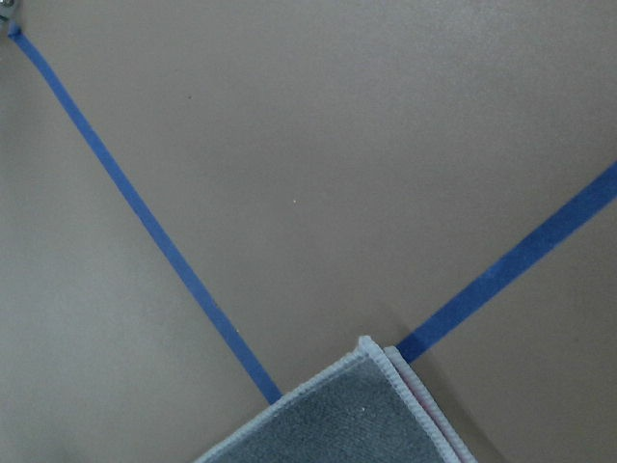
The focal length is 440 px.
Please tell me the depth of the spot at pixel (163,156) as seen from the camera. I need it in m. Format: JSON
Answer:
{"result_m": 0.276}
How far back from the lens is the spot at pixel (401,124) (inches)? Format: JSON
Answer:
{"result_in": 8.2}
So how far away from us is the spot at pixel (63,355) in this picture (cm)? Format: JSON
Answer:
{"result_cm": 31.8}
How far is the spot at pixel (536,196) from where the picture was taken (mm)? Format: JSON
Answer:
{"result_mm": 181}
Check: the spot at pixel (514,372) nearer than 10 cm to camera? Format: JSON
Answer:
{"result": false}
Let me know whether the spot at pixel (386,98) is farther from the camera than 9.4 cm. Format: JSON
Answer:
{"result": true}
